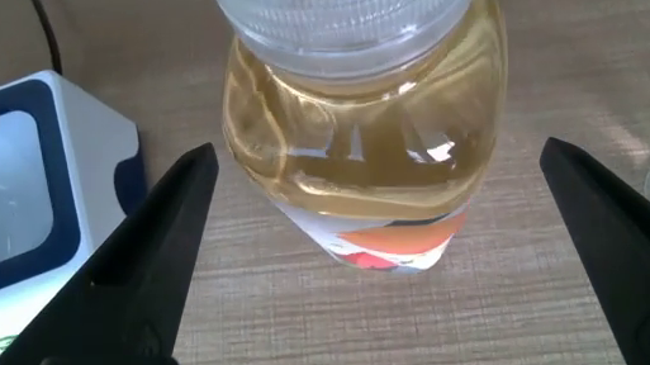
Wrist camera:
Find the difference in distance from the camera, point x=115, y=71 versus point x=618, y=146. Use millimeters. 78 mm
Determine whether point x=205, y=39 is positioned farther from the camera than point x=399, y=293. yes
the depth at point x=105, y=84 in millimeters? 260 mm
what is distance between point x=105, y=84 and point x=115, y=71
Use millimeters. 10 mm
